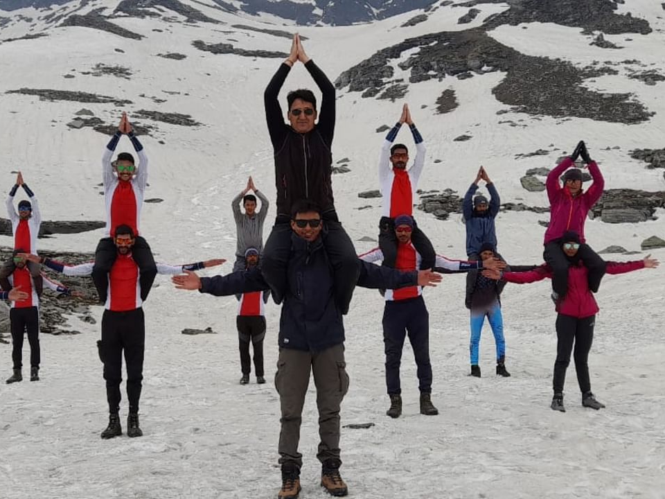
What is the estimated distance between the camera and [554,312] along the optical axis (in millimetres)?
13284

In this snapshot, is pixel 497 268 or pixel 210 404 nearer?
pixel 497 268

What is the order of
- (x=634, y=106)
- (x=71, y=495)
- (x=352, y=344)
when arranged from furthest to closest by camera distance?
(x=634, y=106) → (x=352, y=344) → (x=71, y=495)

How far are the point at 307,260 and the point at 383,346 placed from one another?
7.96 m

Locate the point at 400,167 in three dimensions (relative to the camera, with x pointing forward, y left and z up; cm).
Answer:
(700, -82, 100)

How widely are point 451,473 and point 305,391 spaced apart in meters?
1.47

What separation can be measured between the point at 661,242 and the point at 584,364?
1960cm

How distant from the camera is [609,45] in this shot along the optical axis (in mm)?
65581

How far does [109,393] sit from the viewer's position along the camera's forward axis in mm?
5914

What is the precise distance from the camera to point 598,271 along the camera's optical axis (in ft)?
21.7

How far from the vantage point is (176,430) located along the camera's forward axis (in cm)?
614

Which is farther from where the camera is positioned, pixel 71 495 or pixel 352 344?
pixel 352 344

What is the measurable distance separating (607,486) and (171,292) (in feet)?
52.7

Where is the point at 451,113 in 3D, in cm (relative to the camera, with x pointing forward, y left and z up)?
(5225, -1074, 1236)

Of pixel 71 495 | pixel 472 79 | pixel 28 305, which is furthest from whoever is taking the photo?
pixel 472 79

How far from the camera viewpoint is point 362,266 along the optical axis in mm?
4560

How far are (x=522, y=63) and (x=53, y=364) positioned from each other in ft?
200

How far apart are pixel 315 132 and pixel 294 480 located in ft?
9.03

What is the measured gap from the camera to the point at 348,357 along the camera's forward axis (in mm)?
10871

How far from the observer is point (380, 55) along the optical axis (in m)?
71.3

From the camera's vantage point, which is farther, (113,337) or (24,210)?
(24,210)

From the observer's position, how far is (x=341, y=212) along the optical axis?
32.1 metres

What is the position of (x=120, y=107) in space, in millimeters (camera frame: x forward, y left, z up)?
(57051, 21682, 14514)
